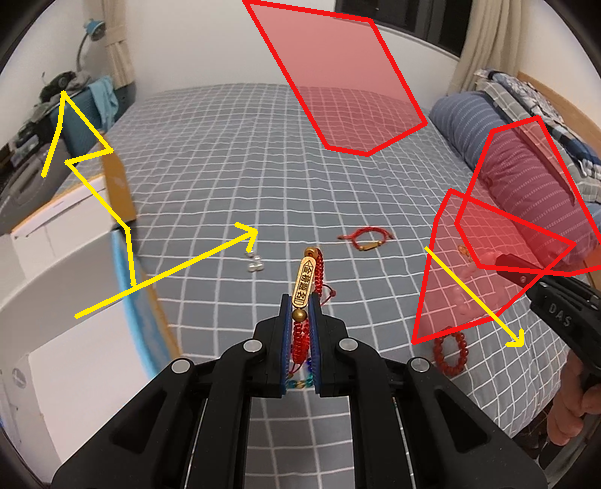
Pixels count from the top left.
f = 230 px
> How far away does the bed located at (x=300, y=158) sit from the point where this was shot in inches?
21.7
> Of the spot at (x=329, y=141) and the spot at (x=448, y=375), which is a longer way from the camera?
spot at (x=329, y=141)
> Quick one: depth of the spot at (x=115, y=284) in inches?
9.2
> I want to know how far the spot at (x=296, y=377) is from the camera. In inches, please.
9.3
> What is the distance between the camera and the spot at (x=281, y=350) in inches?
3.0
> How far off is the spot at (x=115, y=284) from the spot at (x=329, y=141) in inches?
25.1
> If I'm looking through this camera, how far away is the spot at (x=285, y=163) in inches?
20.8
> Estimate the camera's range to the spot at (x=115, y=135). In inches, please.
23.8
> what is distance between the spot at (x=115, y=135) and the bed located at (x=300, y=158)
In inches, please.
29.6
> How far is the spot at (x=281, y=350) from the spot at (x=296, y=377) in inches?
7.7
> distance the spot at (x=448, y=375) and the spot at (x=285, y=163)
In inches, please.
21.1
